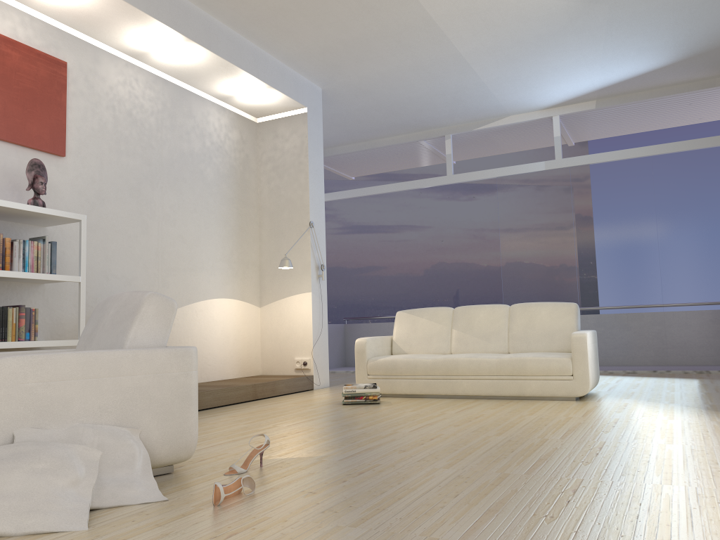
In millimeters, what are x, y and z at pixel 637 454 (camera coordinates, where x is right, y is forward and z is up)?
(1319, 2966, -878)

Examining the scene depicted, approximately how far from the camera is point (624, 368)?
25.9 ft

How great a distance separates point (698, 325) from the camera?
756 cm

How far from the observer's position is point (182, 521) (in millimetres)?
2115

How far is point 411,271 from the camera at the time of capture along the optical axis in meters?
14.0

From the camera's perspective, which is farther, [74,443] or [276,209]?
[276,209]

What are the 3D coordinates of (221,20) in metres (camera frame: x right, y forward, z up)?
(-1.30, 5.88, 2.35)

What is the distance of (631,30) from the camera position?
633 centimetres

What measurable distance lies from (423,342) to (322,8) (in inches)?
132

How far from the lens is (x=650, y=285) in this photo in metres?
7.83

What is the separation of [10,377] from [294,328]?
4.78 metres

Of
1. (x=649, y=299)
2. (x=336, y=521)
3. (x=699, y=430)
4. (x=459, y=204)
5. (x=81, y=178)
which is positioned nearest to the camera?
(x=336, y=521)

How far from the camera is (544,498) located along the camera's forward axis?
7.39 feet

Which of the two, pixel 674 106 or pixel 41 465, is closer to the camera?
pixel 41 465

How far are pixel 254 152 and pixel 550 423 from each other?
4868mm

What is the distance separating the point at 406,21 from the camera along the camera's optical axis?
6.00 m

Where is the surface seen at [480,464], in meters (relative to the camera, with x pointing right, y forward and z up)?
(0.55, 2.86, -0.89)

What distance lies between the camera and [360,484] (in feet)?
8.35

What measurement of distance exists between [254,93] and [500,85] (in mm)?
3029

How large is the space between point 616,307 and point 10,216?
269 inches

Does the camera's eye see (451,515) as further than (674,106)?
No

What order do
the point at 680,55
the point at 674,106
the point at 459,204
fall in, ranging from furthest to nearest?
the point at 459,204
the point at 674,106
the point at 680,55

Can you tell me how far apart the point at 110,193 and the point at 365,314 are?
28.5 ft
